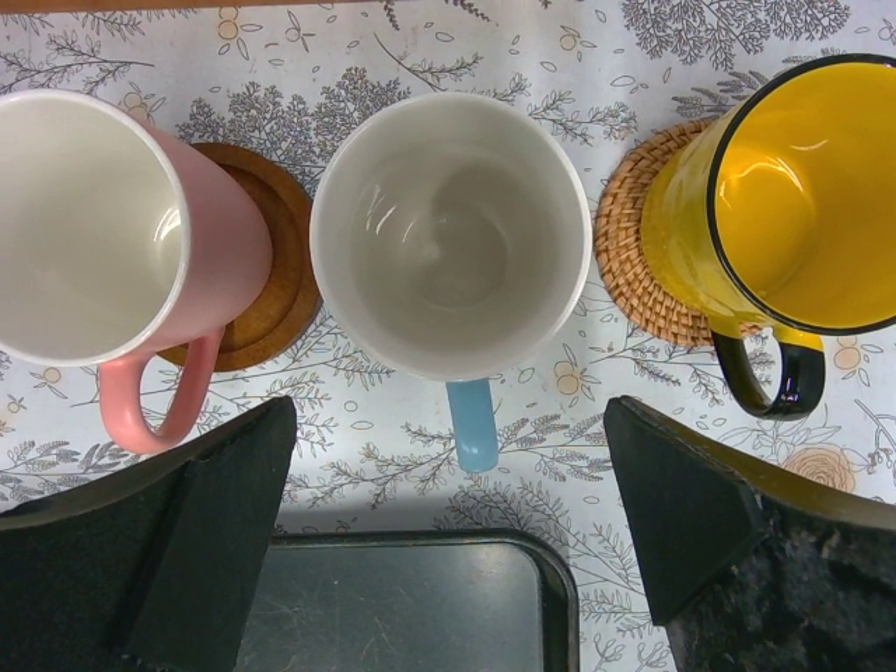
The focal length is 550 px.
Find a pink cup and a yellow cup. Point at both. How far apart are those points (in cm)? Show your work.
Pink cup: at (135, 245), depth ≈ 23.7 cm
Yellow cup: at (770, 216), depth ≈ 24.9 cm
Difference across the image ≈ 28.4 cm
Depth difference = 24.9 - 23.7 = 1.2 cm
Straight-line distance = sqrt(difference across the image^2 + depth difference^2) = sqrt(28.4^2 + 1.2^2) = 28.4 cm
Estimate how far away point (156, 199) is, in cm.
23.5
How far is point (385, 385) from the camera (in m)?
0.276
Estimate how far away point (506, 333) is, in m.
0.182
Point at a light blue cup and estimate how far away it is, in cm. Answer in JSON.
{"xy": [452, 223], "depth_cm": 25.7}
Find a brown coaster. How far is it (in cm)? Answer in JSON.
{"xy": [282, 314], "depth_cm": 26.3}
